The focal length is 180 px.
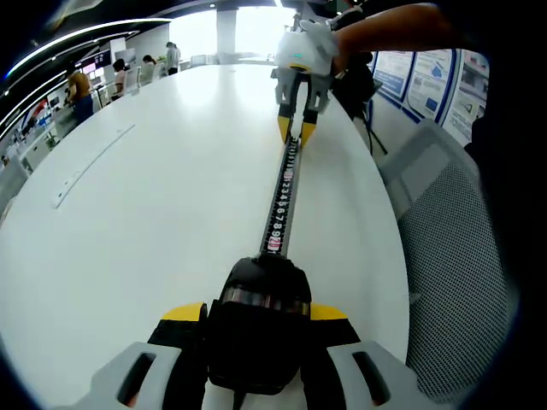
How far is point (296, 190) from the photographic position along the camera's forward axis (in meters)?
0.226

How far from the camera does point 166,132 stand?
0.313 metres

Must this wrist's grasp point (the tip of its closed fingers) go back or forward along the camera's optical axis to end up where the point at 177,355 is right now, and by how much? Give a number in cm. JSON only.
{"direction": "back", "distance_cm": 6.7}

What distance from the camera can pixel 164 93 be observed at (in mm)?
541

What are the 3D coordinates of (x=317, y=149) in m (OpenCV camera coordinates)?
(0.098, -0.118, 0.300)

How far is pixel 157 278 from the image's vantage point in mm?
146

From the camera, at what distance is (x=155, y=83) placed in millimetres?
764

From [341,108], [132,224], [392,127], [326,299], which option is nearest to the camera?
[326,299]

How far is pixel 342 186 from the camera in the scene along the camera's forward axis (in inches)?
9.63

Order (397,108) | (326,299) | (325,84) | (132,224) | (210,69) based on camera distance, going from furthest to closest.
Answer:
(397,108), (210,69), (325,84), (132,224), (326,299)

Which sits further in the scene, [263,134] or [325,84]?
[263,134]

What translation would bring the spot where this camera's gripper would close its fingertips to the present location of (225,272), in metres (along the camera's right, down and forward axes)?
(-0.038, -0.007, 0.044)

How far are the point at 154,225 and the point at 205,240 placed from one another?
2.63 inches

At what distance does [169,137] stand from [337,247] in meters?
0.341

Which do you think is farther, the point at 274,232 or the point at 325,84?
the point at 325,84

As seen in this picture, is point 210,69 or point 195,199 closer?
point 195,199

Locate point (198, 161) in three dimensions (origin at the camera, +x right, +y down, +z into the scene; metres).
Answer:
(-0.097, -0.083, 0.254)

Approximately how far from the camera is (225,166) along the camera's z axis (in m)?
0.249

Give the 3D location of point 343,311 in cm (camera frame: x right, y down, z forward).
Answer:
(7.5, 9.0, 14.2)

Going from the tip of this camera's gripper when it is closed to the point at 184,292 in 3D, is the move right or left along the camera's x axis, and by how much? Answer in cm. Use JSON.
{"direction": "left", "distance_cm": 7.4}

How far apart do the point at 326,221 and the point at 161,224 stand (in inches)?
7.48

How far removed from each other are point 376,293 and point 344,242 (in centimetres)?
7.0

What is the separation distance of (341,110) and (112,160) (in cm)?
65.3

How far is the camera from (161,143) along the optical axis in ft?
0.934

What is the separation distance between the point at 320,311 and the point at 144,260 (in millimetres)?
169

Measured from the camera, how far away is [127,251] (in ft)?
0.515

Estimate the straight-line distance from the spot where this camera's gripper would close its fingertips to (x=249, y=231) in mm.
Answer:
85
